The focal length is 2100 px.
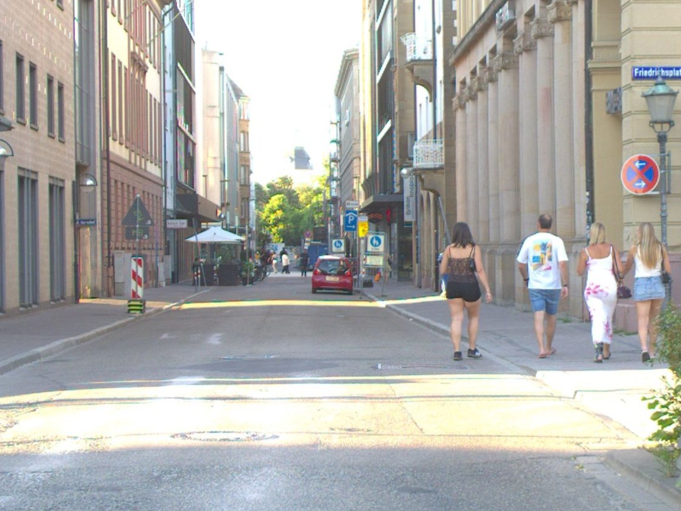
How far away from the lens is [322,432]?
15.7m

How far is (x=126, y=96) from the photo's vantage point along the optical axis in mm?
72232

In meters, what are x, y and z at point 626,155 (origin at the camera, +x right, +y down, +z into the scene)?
(4.82, -1.68, 35.32)

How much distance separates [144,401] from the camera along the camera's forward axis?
19062 mm

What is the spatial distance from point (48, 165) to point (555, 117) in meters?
12.8

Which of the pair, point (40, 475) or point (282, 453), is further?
point (282, 453)

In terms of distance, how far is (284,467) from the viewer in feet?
44.9

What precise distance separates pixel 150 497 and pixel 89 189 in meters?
47.3

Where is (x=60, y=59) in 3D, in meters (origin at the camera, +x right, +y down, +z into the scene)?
(-7.05, -4.91, 52.88)

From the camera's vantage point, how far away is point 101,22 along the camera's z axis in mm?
64878

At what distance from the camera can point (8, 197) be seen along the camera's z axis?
43690mm

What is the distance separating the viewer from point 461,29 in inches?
2762

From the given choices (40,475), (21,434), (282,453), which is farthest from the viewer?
(21,434)

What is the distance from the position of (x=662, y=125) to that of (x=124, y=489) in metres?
19.9

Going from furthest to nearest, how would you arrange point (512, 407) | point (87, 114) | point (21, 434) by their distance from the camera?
point (87, 114) → point (512, 407) → point (21, 434)

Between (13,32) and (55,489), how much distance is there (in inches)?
1300

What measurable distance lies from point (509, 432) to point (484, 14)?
45339mm

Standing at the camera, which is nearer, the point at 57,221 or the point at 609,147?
the point at 609,147

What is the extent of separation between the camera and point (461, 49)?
70524 mm

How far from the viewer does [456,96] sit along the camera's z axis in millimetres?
72654

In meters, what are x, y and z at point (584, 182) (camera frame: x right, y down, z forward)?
(4.55, -1.35, 39.15)

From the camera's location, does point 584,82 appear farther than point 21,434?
Yes

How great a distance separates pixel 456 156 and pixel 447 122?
5052 millimetres
